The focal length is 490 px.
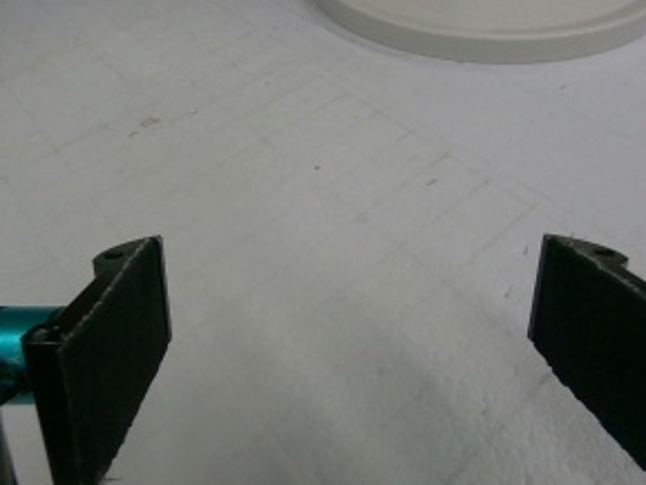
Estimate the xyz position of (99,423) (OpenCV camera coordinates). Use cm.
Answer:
(-3.2, 2.6, 6.8)

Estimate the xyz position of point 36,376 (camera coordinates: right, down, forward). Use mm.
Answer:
(-37, 18, 61)

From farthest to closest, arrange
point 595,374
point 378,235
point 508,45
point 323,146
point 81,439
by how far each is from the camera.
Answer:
point 508,45 > point 323,146 > point 378,235 > point 595,374 > point 81,439

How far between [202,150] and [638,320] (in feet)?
0.554

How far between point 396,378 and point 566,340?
0.182 ft

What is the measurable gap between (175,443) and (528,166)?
0.158 m

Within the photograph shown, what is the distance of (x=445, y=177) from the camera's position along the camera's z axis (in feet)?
0.617

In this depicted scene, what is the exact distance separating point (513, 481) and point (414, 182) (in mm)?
106

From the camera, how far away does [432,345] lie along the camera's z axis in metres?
0.144

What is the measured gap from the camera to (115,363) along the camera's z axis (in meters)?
0.074

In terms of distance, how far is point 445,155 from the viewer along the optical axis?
196 mm

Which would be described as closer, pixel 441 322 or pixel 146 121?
pixel 441 322

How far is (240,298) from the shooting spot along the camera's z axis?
15.6 cm

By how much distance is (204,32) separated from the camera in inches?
10.46

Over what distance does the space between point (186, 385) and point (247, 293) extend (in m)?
0.034

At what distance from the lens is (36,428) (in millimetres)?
117

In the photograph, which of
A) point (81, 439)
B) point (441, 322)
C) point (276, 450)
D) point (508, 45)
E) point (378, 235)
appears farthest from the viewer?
point (508, 45)

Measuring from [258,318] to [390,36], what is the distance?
0.167 m

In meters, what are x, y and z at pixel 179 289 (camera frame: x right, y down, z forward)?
(-0.048, 0.016, 0.159)

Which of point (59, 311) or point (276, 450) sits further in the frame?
point (276, 450)

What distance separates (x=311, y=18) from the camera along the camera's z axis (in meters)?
0.270

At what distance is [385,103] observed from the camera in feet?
0.719

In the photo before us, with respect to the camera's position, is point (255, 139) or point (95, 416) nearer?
point (95, 416)
